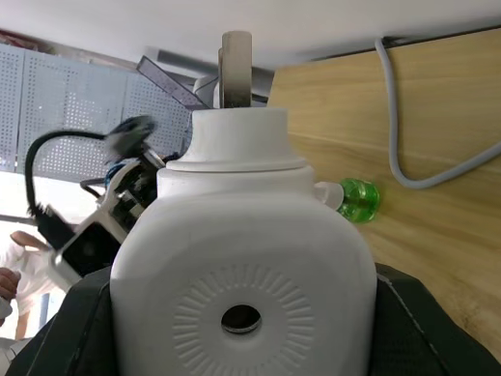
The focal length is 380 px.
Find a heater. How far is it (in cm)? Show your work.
Location: (241, 308)
Opposite edges: (112, 270), (376, 278)
Apparent span = √((376 - 112)² + (278 - 270)²) = 264 px
Actual span ≈ 5.4 cm
Distance = focal length × actual span / apparent span = 380 × 5.4 / 264 = 7.8 cm
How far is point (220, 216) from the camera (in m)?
0.073
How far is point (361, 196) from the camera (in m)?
0.365
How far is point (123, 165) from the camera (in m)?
0.252
